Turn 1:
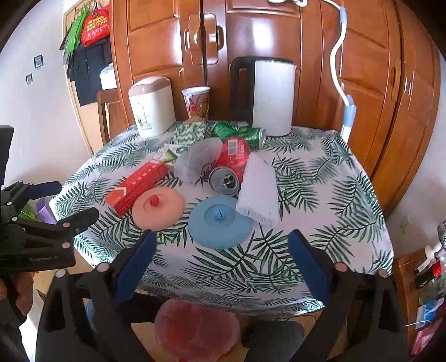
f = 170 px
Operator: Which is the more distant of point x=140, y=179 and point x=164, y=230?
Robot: point x=140, y=179
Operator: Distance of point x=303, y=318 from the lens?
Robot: about 628 millimetres
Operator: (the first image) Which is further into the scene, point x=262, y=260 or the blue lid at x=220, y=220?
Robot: the blue lid at x=220, y=220
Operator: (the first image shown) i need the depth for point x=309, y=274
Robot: about 80 millimetres
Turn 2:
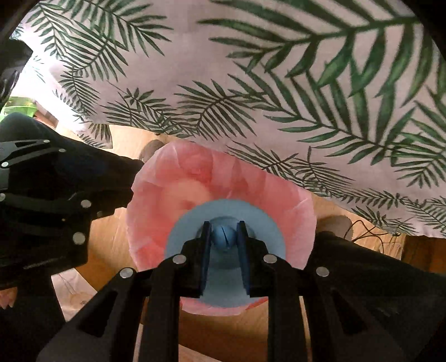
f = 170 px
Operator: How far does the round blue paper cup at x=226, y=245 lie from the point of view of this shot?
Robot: about 115 millimetres
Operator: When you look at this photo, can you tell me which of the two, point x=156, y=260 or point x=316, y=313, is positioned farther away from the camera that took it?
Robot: point x=156, y=260
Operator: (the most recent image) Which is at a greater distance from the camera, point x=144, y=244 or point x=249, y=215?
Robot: point x=144, y=244
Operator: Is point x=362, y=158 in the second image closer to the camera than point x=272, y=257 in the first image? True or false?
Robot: true
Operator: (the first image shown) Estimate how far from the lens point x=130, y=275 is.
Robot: about 76 millimetres
